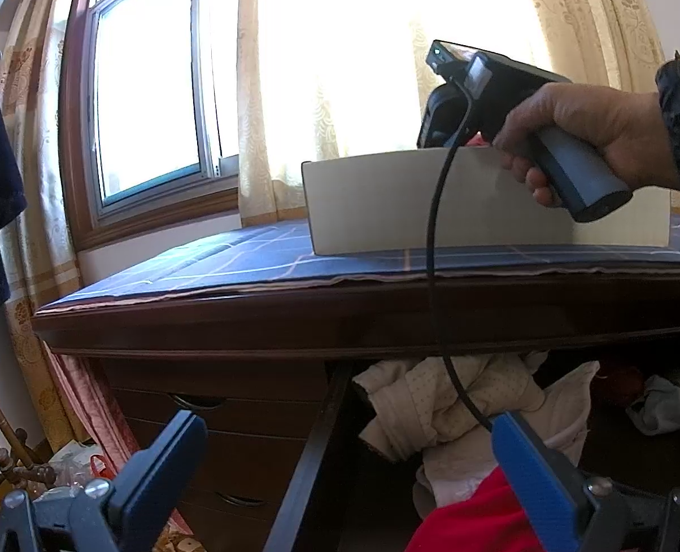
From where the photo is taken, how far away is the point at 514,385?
218mm

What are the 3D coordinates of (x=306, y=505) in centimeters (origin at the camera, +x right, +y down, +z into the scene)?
(-1.6, 10.4, 13.2)

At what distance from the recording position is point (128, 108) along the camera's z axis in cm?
97.2

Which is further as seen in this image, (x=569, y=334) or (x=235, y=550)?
(x=235, y=550)

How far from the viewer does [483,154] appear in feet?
0.84

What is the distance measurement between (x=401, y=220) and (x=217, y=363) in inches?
8.30

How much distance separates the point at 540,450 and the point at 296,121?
0.79 meters

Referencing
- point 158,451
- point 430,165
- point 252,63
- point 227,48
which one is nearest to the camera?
point 158,451

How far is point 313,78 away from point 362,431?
2.412 ft

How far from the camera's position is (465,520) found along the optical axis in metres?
0.11

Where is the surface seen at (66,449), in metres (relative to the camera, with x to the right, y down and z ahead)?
(-1.034, 0.603, 0.866)

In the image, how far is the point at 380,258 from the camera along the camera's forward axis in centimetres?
26.5

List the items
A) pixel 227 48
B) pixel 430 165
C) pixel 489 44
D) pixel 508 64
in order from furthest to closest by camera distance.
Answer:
pixel 227 48, pixel 489 44, pixel 430 165, pixel 508 64

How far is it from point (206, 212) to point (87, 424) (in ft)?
2.07

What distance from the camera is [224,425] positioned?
32.9 cm

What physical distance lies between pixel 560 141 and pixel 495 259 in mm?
96

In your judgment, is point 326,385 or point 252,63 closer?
point 326,385

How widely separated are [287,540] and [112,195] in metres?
1.32

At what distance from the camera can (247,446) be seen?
0.33 m

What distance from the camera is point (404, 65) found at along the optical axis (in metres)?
0.65

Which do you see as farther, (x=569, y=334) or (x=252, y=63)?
(x=252, y=63)

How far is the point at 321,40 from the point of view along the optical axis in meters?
0.67

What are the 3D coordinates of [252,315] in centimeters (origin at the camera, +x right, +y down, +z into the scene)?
(-6.0, 2.6, 23.3)
